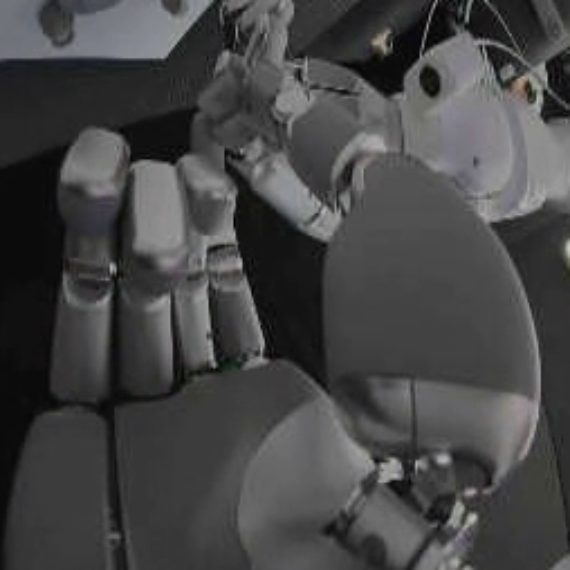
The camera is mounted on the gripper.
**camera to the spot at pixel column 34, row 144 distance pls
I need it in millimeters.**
241 mm.

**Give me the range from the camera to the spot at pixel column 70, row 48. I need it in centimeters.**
16.1 cm.

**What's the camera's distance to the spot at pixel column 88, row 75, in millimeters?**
212 mm.

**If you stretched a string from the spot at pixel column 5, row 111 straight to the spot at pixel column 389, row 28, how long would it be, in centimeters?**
163.3 cm.

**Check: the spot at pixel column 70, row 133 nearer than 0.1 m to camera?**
No.

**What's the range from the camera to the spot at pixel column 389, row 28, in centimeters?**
125.4 cm.

